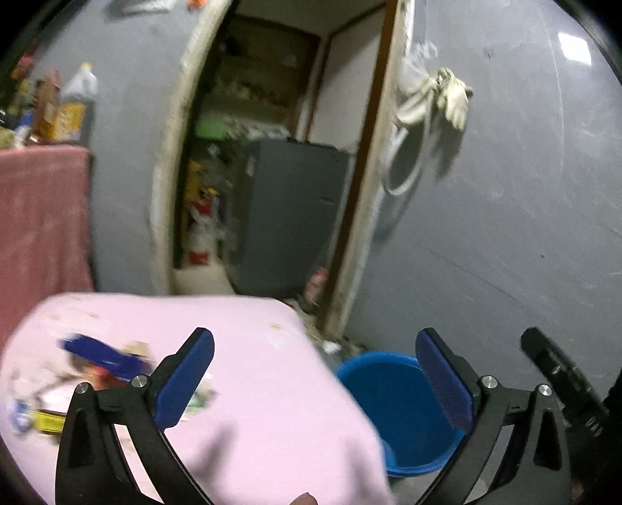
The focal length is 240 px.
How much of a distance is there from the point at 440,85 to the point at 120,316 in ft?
3.41

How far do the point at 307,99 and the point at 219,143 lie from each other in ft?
2.68

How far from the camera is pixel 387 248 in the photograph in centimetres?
95.4

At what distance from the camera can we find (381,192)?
866 millimetres

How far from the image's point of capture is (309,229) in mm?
1229

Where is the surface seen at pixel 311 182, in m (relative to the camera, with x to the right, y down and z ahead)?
(-0.003, -0.390, 1.130)

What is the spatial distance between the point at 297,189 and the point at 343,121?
0.61 m

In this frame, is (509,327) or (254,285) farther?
(254,285)

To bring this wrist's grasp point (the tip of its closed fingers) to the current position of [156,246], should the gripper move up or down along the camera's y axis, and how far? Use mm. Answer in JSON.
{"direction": "up", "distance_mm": 82}

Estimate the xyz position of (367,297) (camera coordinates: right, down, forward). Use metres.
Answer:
(0.247, 0.160, 1.055)

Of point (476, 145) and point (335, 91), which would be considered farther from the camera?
point (335, 91)

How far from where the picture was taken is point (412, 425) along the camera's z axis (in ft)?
1.37

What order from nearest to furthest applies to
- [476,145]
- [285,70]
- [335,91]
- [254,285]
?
[476,145]
[254,285]
[335,91]
[285,70]

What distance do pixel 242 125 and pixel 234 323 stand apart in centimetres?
179.8

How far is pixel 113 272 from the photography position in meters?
0.53

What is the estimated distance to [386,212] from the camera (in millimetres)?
950

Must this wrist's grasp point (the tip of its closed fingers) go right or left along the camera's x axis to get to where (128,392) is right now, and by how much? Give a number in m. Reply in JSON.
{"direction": "left", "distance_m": 0.062}

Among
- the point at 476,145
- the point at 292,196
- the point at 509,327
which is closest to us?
the point at 509,327

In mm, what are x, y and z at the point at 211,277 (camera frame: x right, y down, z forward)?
(-642, 98, 1418)

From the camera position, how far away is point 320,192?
117.9 centimetres

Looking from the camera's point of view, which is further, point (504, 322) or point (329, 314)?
point (329, 314)

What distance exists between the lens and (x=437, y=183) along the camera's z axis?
72.7 cm

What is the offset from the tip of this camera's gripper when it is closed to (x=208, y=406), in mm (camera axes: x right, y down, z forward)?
(-102, 106, 56)

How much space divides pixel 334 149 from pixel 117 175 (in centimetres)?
98.6

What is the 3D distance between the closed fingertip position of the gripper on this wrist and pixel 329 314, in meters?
0.97

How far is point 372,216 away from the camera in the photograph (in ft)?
2.93

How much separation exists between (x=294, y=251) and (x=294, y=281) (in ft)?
0.60
